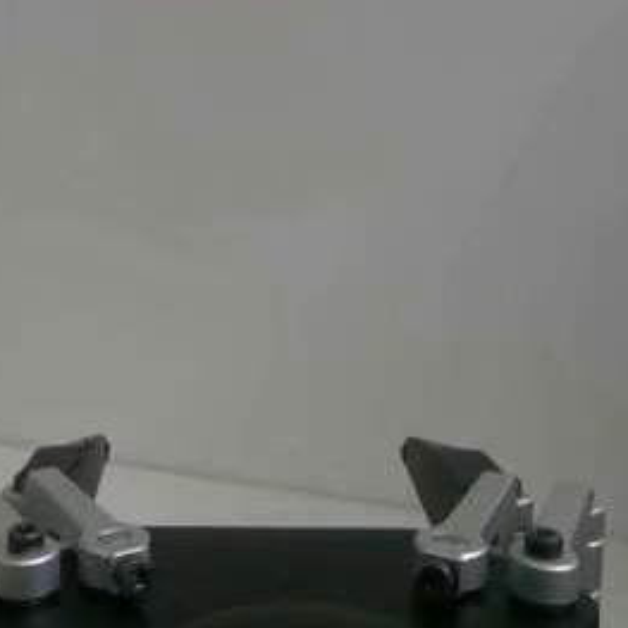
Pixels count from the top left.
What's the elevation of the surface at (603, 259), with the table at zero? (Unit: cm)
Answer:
It's 20.2 cm up.
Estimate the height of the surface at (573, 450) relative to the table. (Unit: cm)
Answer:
Its height is 6.2 cm.
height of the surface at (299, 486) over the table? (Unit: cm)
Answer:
Its height is 0.0 cm.
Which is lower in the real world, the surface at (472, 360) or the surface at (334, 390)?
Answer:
The surface at (334, 390) is lower.
